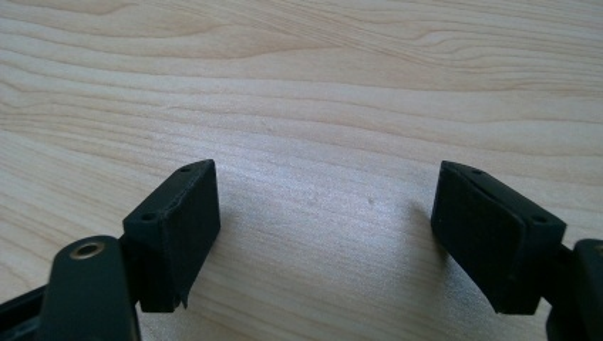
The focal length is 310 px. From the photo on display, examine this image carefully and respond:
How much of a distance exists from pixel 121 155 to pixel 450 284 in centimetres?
12.2

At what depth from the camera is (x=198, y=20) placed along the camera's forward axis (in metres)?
0.152

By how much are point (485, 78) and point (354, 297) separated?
0.110 meters

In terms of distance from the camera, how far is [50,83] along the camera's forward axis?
0.434 feet

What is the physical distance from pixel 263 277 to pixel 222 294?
0.013 metres

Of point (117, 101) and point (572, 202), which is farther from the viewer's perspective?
point (117, 101)

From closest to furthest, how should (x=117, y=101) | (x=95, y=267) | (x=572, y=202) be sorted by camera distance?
(x=95, y=267)
(x=572, y=202)
(x=117, y=101)

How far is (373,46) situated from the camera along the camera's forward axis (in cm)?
14.4

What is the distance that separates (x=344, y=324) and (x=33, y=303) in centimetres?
7.3

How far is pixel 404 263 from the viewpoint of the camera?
0.317ft

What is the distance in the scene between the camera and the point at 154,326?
0.289 feet

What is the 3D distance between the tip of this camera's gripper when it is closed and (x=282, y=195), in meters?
0.016

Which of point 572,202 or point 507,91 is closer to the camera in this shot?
point 572,202

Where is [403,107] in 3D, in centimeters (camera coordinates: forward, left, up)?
(12.6, -4.2, 2.6)

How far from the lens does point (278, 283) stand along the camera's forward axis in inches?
3.70

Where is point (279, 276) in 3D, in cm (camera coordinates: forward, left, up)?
(9.5, 0.7, -3.3)

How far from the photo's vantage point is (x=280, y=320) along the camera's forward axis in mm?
89

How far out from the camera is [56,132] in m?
0.120

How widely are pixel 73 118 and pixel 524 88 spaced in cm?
18.8

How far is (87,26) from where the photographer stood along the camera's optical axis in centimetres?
15.0

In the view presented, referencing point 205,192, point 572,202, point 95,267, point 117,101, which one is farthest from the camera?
point 117,101

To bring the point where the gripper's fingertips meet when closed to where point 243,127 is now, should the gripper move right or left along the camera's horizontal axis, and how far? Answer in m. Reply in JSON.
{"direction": "left", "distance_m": 0.031}

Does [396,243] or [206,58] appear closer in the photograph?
[396,243]

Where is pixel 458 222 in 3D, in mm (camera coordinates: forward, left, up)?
(79, -40, -13)

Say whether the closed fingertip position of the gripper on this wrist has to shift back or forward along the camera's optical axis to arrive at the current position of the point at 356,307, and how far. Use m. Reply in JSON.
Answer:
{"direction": "back", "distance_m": 0.022}

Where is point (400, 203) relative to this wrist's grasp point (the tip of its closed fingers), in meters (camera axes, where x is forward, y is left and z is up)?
(-0.006, -0.025, -0.005)

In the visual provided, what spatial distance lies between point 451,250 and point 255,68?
104 millimetres
